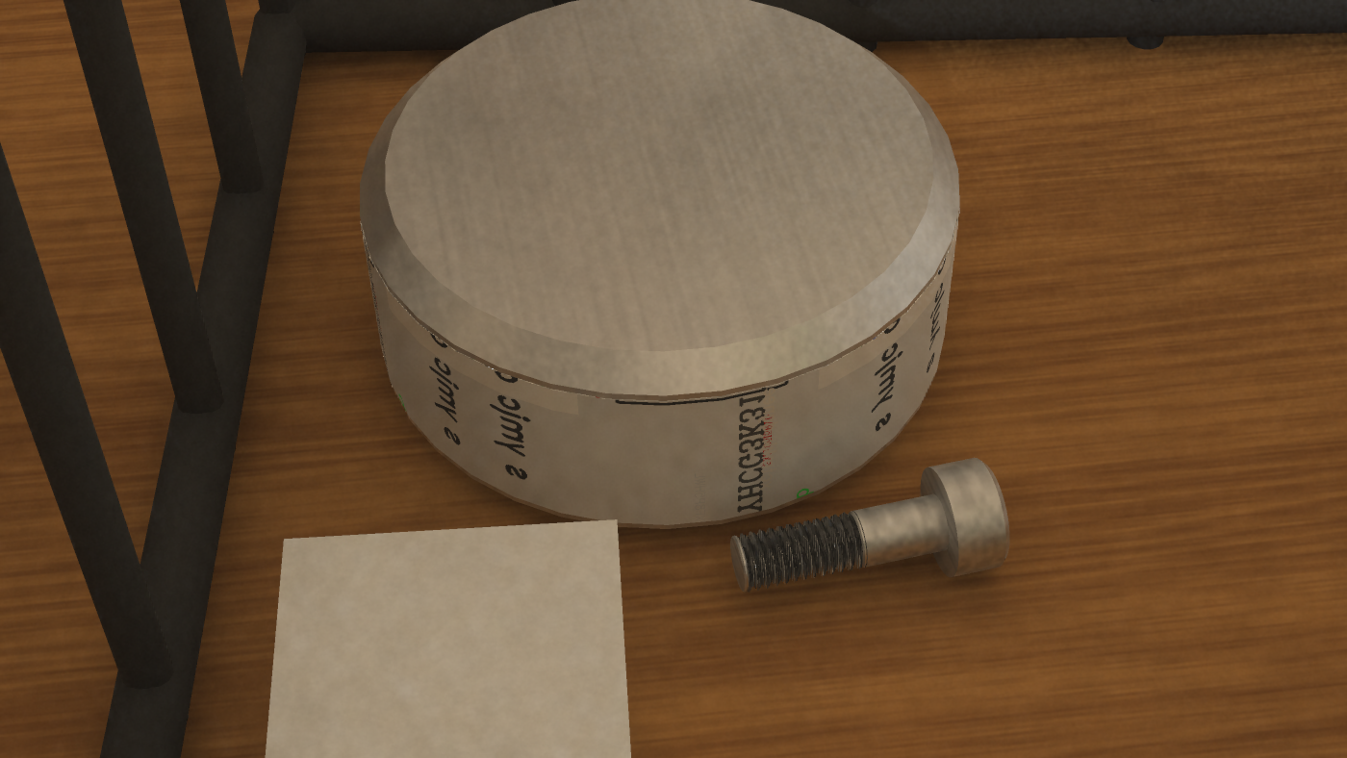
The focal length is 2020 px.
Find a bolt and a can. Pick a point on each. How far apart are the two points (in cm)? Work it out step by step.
Bolt: pixel (889, 532), depth ~ 26.9 cm
Can: pixel (661, 258), depth ~ 27.0 cm
Offset across the image ~ 4.7 cm
Depth offset = 27.0 - 26.9 = 0.1 cm
Straight-line distance = sqrt(offset across the image**2 + depth offset**2) = sqrt(4.7**2 + 0.1**2) = 4.7 cm
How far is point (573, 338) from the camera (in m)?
0.26
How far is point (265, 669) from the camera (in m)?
0.27
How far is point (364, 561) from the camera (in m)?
0.23
